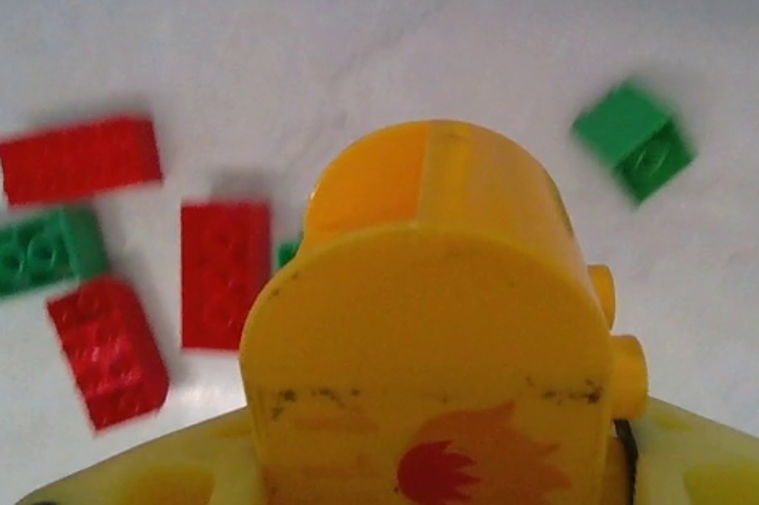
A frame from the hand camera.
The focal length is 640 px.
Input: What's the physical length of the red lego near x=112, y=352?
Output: Approximately 6.1cm.
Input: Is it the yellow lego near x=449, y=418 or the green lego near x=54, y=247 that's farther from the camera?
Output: the green lego
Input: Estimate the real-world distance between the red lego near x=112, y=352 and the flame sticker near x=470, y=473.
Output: About 25.6cm.
